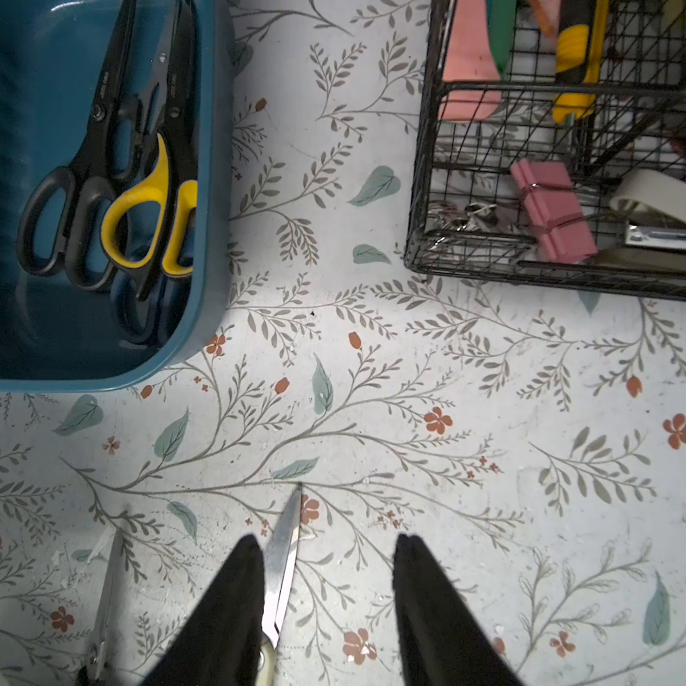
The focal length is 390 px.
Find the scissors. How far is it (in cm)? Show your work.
Location: (169, 187)
Endpoints: (143, 301), (161, 31)
Apparent size = sqrt((161 - 143)**2 + (301 - 31)**2) = 271 px
True size ~ 16.5 cm
Depth = focal length * true size / apparent size = 390 * 16.5 / 271 = 23.7 cm
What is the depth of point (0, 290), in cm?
24.0
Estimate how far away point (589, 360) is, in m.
0.22
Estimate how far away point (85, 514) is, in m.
0.24
